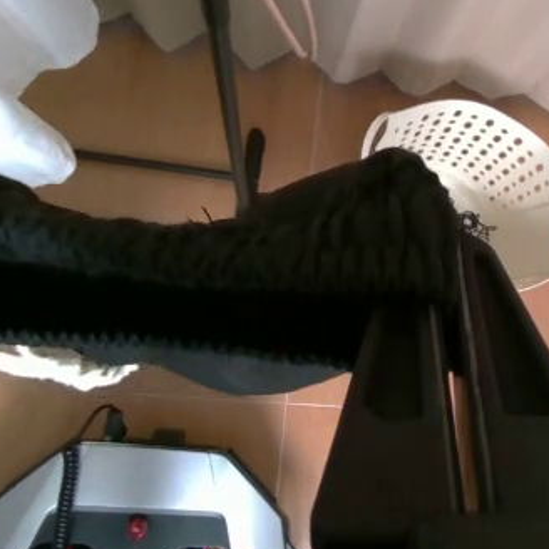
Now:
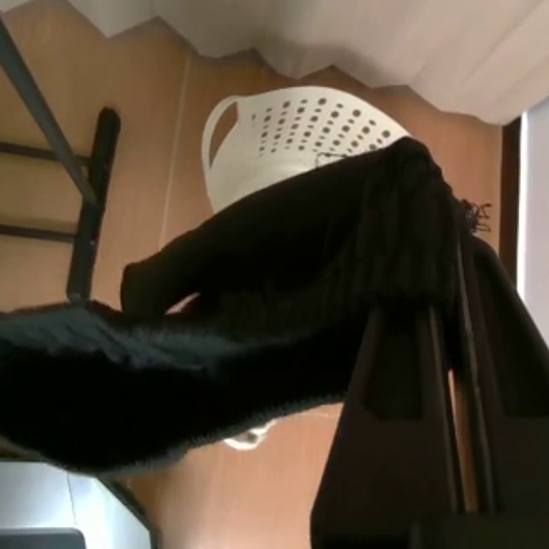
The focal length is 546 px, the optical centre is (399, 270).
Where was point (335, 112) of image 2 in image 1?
[468, 123]
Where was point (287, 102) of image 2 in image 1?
[426, 116]
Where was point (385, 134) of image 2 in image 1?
[517, 142]
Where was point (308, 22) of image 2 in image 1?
[440, 42]
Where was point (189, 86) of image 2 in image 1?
[324, 107]
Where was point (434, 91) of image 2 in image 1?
out of view
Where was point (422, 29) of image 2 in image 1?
[548, 39]
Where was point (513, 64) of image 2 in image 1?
out of view
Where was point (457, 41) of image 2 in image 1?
out of view
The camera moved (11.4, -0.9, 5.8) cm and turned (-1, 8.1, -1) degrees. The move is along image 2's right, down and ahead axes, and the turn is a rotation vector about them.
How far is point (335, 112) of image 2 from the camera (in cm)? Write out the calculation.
Same point in image 1: (468, 123)
Lens distortion: small
With the camera's turn undone = (468, 123) rotated by (1, -8.1, 1) degrees = (393, 115)
Parallax in x = 393 − 335 = 58 px
Pixels from centre = 393 − 399 = -6 px
Depth = (focal length × move right − pixels from centre × move ahead) / parallax = (546 × 11.4 − (-6) × 5.8) / 58 = (6224.4 − (-34.8)) / 58 = 6259.2 / 58 = 107.9 cm
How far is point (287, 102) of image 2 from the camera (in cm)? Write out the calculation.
Same point in image 1: (426, 116)
Lens distortion: small
With the camera's turn undone = (426, 116) rotated by (1, -8.1, 1) degrees = (351, 105)
Parallax in x = 351 − 287 = 64 px
Pixels from centre = 351 − 399 = -48 px
Depth = (focal length × move right − pixels from centre × move ahead) / parallax = (546 × 11.4 − (-48) × 5.8) / 64 = (6224.4 − (-278.4)) / 64 = 6502.8 / 64 = 101.6 cm
